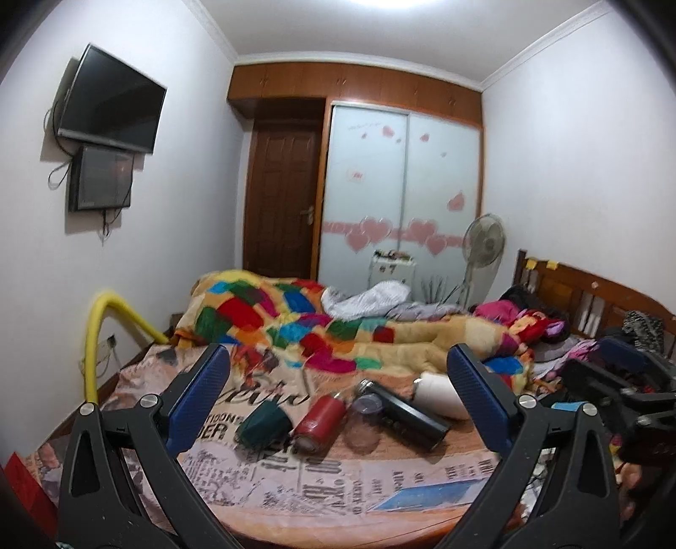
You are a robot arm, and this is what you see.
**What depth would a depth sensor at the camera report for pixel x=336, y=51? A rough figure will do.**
approximately 1.8 meters

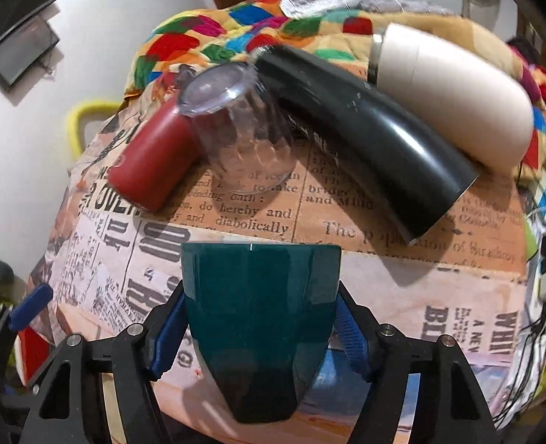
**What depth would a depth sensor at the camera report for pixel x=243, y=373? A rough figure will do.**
approximately 0.1 meters

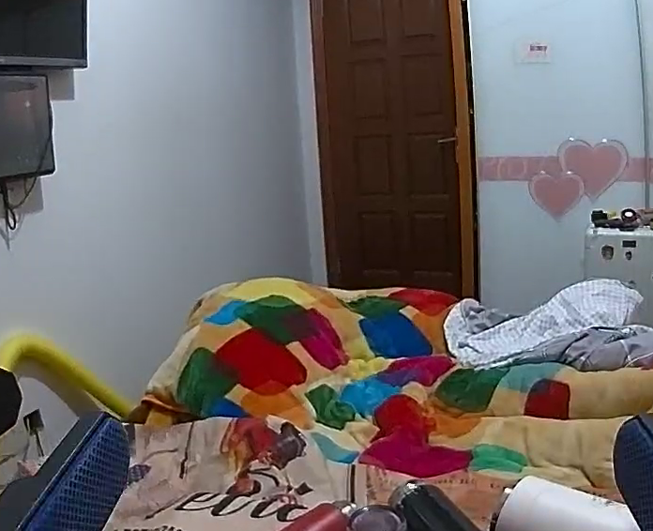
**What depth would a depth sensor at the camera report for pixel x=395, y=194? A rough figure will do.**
approximately 3.1 meters

